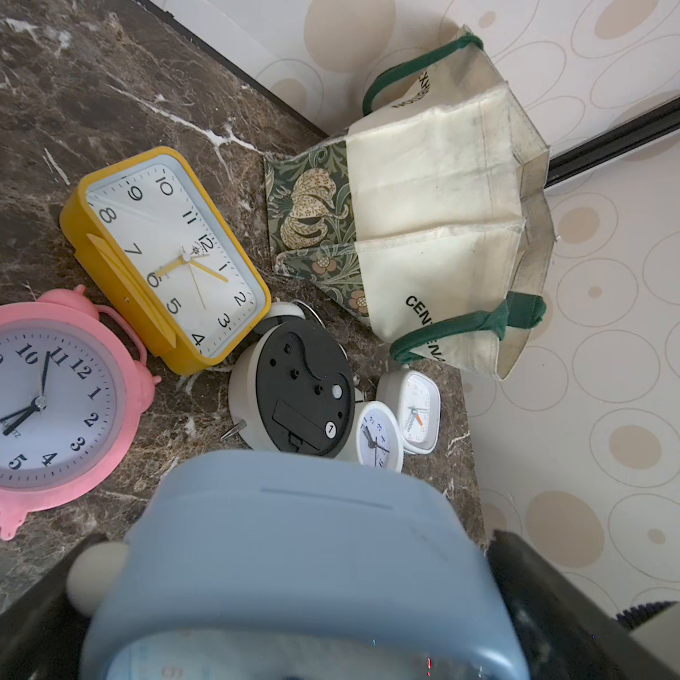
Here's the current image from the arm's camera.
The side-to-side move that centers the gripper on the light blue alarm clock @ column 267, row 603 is 0.5cm to the left.
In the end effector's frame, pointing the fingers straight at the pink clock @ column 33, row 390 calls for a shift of 14.8cm to the left and 3.2cm down.
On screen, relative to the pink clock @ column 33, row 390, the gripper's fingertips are lower.
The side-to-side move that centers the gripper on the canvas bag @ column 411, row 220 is 10.6cm to the right.
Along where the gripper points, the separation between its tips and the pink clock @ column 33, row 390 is 11.6cm.
